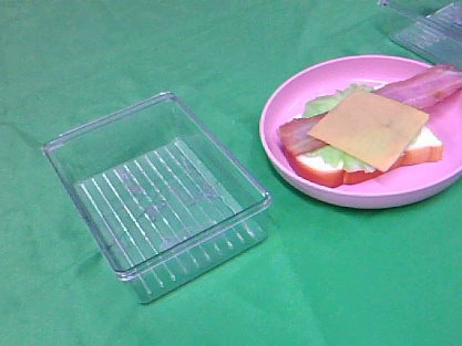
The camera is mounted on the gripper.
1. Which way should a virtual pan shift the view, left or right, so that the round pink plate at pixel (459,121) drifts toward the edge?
Left.
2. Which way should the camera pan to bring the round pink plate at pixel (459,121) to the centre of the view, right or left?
Right.
